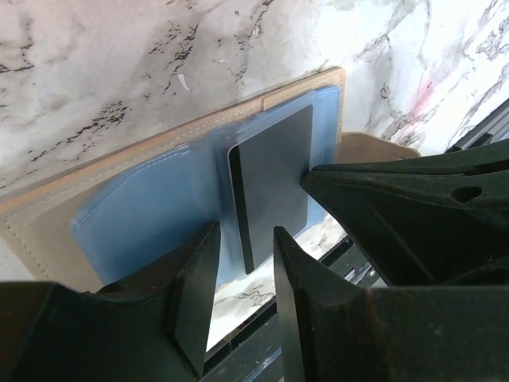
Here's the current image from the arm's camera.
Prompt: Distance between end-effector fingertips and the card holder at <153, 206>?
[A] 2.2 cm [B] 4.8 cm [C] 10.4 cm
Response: B

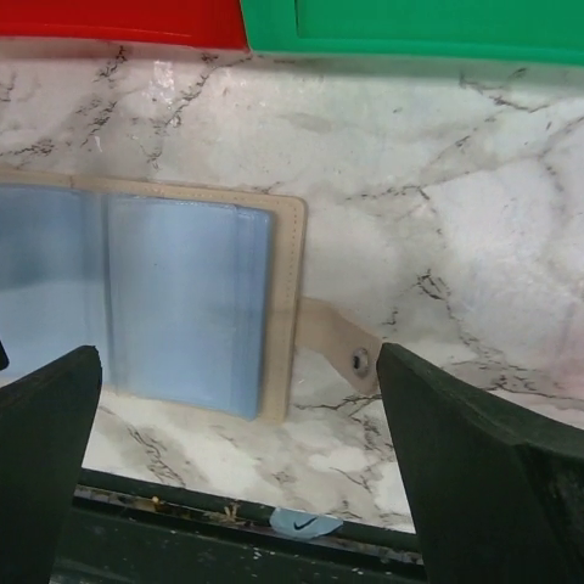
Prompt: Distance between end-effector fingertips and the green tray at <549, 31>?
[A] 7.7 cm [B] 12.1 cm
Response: B

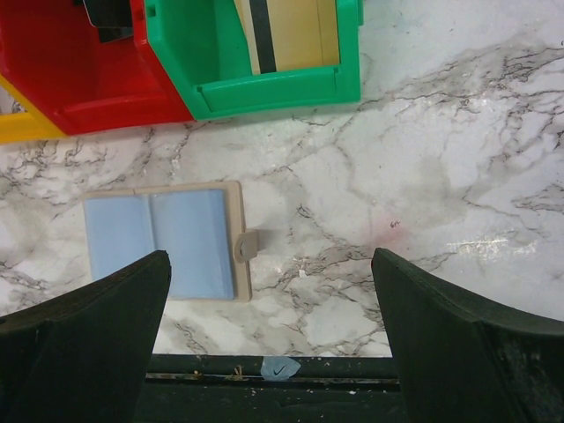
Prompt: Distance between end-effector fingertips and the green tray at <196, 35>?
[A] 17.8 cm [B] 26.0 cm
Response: A

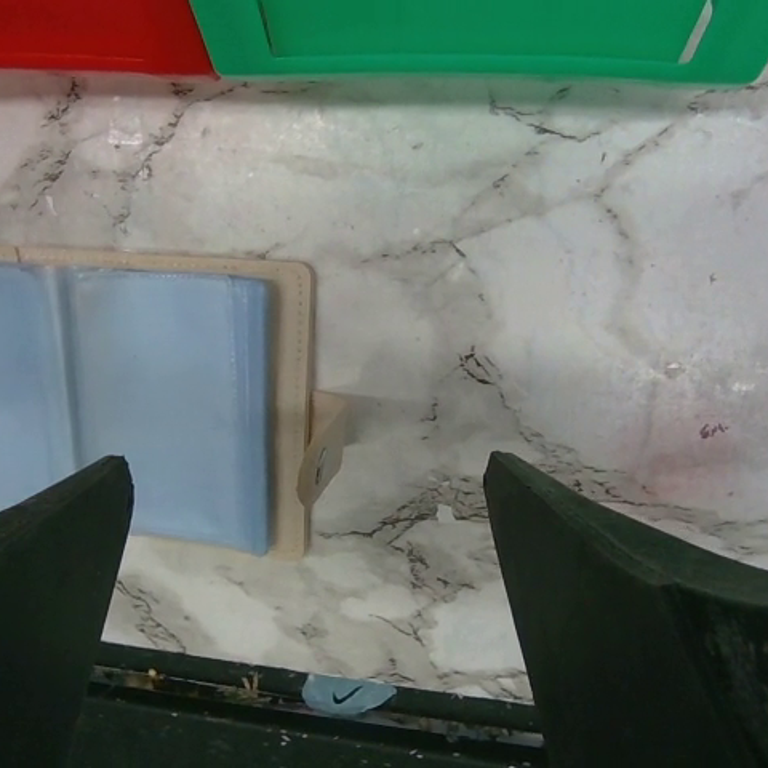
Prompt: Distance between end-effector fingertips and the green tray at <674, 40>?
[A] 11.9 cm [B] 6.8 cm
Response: A

